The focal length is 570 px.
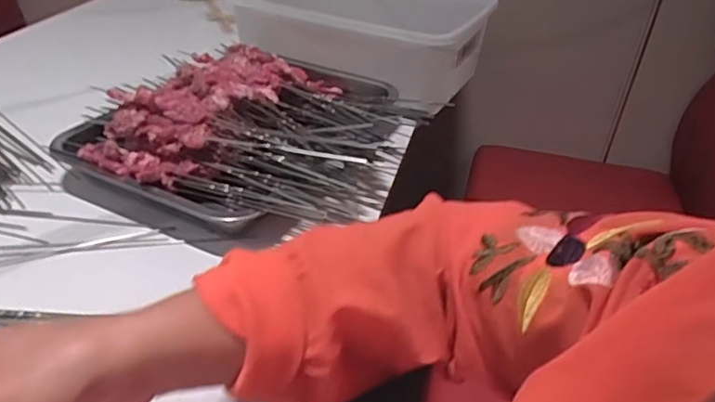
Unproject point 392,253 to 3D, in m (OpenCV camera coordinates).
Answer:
(0.020, 0.030, 0.328)

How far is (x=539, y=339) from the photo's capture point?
276 millimetres

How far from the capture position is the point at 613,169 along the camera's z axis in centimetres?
153.5

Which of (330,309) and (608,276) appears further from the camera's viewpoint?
(330,309)

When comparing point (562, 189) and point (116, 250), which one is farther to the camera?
point (562, 189)

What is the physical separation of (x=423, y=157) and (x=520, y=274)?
45.61 inches

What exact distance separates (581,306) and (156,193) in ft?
1.29

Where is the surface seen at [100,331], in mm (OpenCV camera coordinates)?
(-120, 61, 267)

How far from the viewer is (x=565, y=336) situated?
0.861 ft

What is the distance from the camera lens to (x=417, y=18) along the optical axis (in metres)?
1.10

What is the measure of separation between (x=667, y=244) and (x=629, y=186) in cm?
147.5

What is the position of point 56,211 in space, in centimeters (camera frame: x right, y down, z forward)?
(-29.2, 1.0, 55.3)

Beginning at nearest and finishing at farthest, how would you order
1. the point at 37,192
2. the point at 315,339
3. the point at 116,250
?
the point at 315,339 → the point at 116,250 → the point at 37,192

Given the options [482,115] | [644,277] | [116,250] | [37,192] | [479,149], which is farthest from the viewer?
[479,149]

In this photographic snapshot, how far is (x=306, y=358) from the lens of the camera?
0.31m

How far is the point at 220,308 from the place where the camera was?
29.5 centimetres

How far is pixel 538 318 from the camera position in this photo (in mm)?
277

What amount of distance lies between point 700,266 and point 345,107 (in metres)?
0.49

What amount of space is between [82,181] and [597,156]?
131.3 cm

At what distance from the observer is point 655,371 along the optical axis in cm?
20.7

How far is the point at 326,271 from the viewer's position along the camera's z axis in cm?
32.1

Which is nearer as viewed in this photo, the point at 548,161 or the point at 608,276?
the point at 608,276

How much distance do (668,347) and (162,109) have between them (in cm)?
51.1
